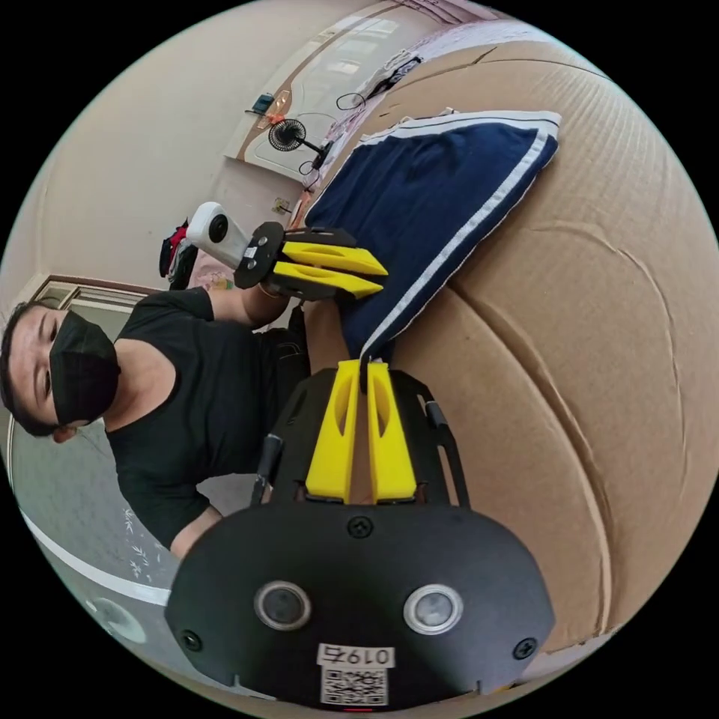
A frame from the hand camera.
Is the spot at pixel (529, 437) further back in the scene than the spot at pixel (472, 422)? Write 1 for yes and 0 for no.
0
closer one? the spot at pixel (312, 365) / the spot at pixel (182, 271)
The spot at pixel (312, 365).
How far would I have to move to get from the spot at pixel (312, 365) to the spot at pixel (541, 284) in a straight line?
481 mm.
How far is the spot at pixel (263, 199) from me, looking through this camera?
1632 mm.
